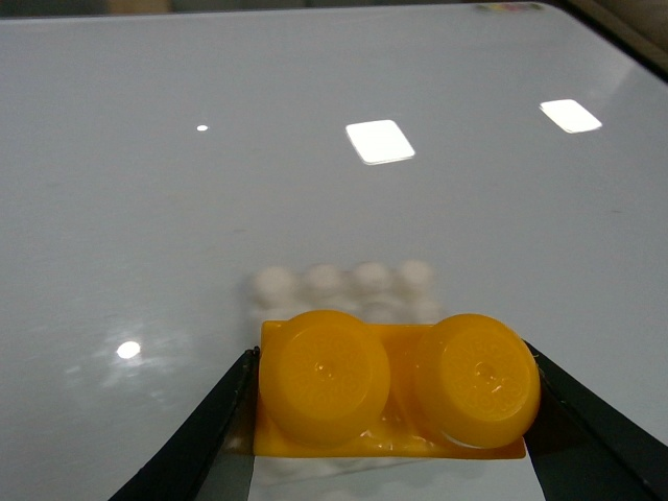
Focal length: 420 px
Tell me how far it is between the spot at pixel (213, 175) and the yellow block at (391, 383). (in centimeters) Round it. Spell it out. Twenty-nine centimetres.
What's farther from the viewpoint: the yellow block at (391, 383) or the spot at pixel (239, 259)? The spot at pixel (239, 259).
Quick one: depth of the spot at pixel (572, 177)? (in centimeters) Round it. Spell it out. Forty-one centimetres.
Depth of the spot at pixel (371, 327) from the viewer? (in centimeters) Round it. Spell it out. Nine centimetres.
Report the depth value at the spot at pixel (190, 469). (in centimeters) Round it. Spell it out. Six centimetres.
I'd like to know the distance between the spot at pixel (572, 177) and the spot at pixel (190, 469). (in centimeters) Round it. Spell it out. Forty-five centimetres.
